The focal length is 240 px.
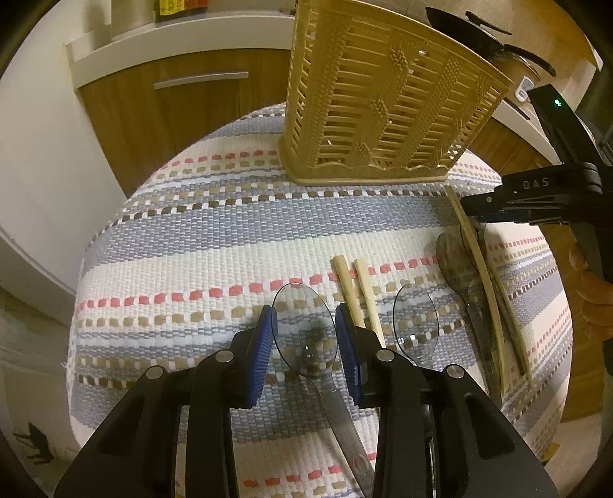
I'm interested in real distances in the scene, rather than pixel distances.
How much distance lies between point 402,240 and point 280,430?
16.1cm

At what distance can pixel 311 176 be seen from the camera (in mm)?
182

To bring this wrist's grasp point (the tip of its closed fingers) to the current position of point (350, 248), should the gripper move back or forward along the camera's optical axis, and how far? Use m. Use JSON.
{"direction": "forward", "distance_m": 0.036}

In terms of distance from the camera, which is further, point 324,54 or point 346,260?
point 346,260

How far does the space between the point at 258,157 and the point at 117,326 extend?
177 mm

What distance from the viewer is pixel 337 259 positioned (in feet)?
0.513

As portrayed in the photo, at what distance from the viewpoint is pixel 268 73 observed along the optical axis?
0.847 ft

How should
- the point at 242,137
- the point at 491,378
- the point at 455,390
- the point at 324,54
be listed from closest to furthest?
1. the point at 455,390
2. the point at 324,54
3. the point at 491,378
4. the point at 242,137

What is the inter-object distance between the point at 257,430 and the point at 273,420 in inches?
0.46

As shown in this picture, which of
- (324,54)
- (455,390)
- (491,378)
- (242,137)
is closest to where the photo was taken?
(455,390)

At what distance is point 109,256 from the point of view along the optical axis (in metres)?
0.134

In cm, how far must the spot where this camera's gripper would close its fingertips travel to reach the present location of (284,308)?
1.7

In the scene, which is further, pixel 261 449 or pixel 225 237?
pixel 225 237

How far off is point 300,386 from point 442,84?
0.214 metres

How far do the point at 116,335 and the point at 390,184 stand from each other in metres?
0.254

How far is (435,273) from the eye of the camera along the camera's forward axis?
0.168 meters

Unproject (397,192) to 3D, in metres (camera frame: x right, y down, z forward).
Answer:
(0.083, -0.057, 0.200)

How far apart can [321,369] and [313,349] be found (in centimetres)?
1.3

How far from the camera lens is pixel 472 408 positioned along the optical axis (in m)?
0.047

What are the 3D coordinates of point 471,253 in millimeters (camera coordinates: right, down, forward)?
(155, -1, 183)

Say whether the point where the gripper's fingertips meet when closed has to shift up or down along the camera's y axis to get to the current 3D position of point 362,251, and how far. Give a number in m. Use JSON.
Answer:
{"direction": "up", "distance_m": 0.037}

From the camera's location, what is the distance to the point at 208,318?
0.426ft

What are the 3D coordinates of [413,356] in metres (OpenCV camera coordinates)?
(0.072, 0.069, 0.137)

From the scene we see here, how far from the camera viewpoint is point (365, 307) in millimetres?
148

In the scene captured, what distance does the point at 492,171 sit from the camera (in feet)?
0.895

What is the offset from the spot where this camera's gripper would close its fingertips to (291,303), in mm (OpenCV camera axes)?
(-9, -5, 12)

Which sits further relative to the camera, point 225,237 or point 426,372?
point 225,237
